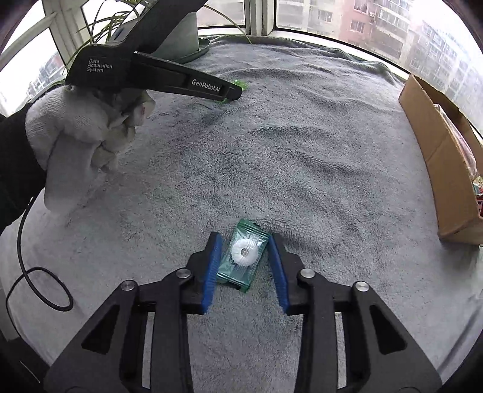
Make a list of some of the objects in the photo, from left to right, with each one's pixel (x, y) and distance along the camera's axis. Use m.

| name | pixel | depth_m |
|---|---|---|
| green candy packet | [238, 267] | 0.111 |
| gray towel cloth | [320, 149] | 0.158 |

